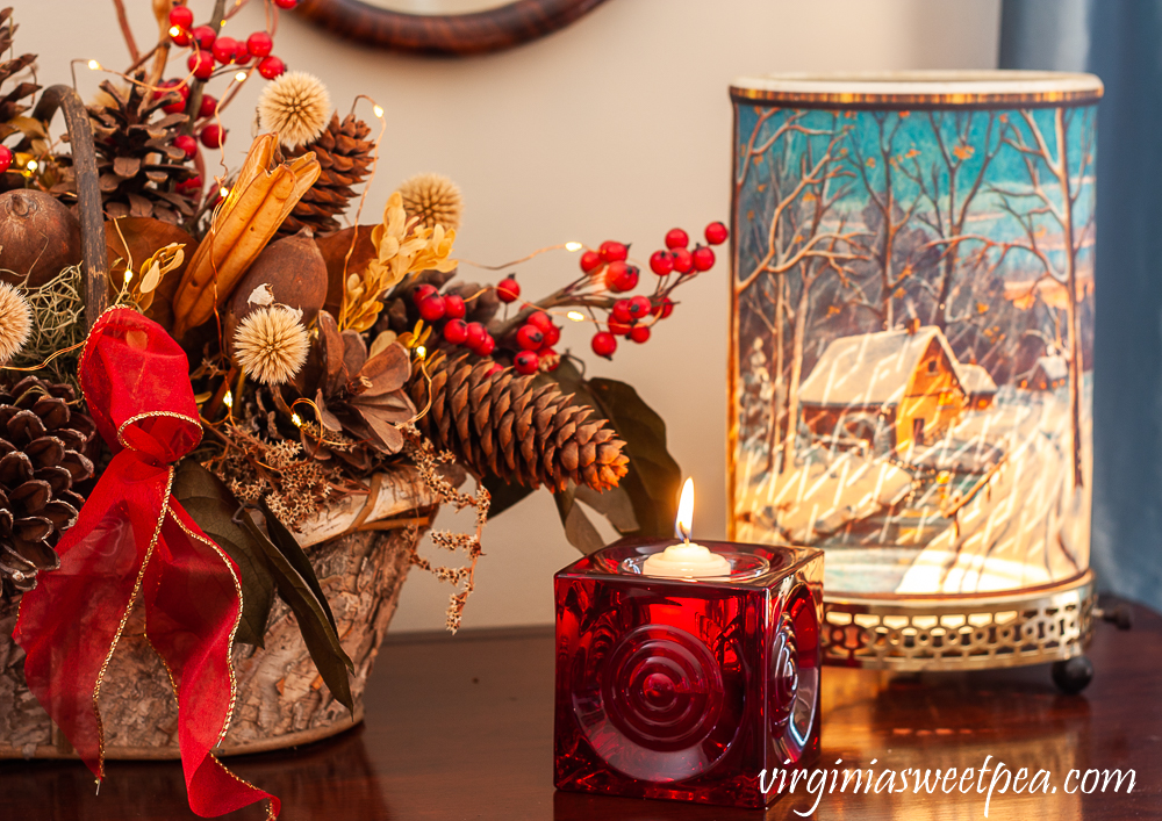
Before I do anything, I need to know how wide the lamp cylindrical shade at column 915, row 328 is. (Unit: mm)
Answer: 173 millimetres
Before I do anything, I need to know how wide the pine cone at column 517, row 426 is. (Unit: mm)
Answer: 45 millimetres
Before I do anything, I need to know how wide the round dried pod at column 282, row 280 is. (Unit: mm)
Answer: 51 millimetres
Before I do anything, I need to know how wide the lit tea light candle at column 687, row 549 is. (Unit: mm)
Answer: 41 millimetres
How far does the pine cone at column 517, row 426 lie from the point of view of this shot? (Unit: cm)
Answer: 77.6 centimetres
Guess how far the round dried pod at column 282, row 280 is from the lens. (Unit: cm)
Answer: 75.6 centimetres
